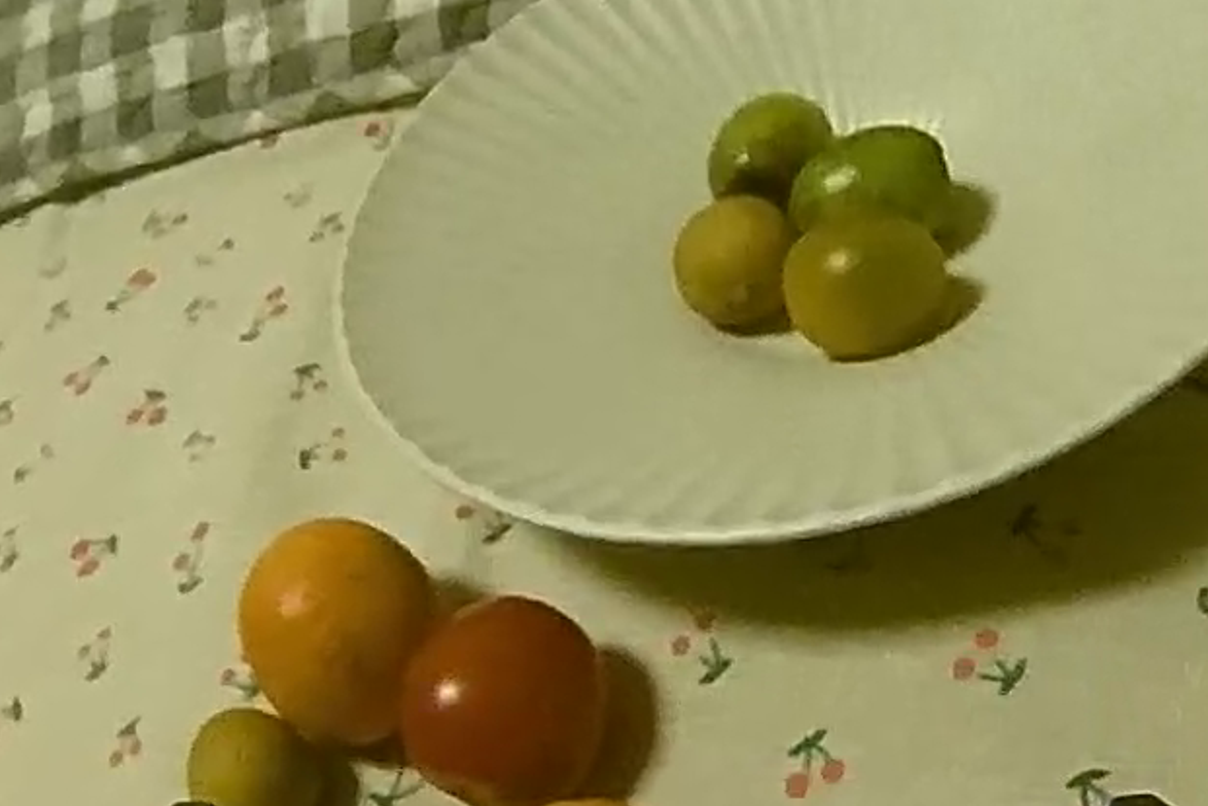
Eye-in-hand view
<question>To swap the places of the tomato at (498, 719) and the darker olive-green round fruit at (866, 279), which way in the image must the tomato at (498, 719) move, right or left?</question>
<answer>right</answer>
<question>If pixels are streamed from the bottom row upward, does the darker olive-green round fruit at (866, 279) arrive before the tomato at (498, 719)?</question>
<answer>no</answer>
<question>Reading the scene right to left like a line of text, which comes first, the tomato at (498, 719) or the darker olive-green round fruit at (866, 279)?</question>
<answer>the darker olive-green round fruit</answer>
